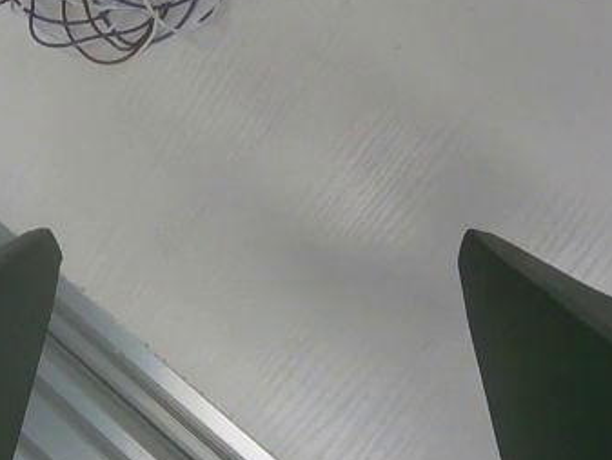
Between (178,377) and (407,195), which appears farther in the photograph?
(178,377)

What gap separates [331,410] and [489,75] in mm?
173

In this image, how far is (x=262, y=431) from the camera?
35.1 centimetres

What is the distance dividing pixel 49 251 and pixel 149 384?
226 mm

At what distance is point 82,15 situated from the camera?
0.362 m

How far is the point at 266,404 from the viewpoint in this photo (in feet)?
1.149

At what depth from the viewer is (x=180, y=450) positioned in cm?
35.8

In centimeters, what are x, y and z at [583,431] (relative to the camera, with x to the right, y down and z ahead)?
(3.7, 2.7, 9.8)

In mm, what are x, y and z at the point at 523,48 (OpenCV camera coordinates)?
(100, -84, 326)

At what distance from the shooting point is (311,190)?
1.127 ft

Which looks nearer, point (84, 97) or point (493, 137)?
point (493, 137)

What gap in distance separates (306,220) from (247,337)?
2.51 inches

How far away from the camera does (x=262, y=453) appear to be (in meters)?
0.352

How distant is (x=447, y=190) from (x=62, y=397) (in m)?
0.222

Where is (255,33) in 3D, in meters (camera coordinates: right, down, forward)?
(-0.025, -0.098, 0.346)

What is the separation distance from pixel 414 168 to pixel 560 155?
0.211 ft

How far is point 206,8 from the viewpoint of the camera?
350 mm

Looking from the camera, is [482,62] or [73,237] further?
[73,237]

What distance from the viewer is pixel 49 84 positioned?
366 mm

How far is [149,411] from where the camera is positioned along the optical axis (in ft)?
1.184
